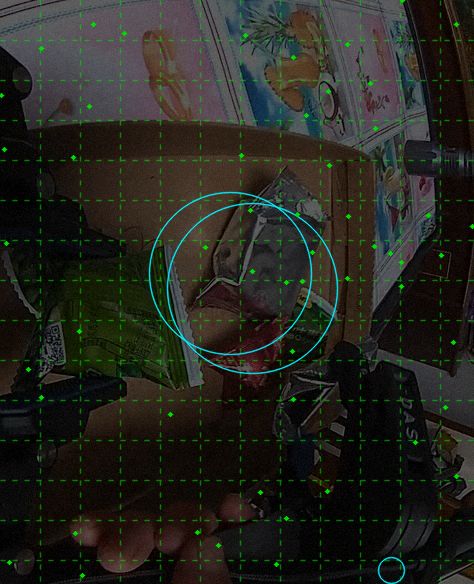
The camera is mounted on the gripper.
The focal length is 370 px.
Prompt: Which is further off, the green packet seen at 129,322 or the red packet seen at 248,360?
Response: red packet

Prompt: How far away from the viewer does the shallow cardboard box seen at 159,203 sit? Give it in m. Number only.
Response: 0.168

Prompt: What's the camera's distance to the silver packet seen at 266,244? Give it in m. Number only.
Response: 0.190

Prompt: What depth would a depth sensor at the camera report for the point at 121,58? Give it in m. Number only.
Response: 0.138

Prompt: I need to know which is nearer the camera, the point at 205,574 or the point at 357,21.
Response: point at 205,574

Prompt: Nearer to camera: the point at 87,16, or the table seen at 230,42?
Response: point at 87,16

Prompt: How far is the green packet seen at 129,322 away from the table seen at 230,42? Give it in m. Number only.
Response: 0.176

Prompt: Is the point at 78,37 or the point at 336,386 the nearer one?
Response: point at 78,37

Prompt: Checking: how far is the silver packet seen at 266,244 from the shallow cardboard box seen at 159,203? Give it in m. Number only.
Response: 0.059

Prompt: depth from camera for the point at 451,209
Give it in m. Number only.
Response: 1.142

